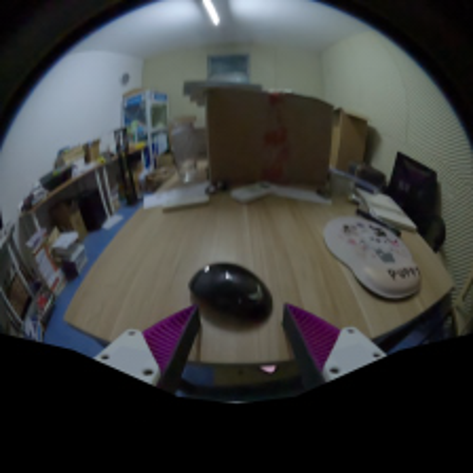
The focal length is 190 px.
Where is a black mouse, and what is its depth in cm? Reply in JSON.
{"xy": [226, 288], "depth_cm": 20.1}
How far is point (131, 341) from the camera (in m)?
0.089
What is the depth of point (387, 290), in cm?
19.2
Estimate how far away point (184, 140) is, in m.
0.560
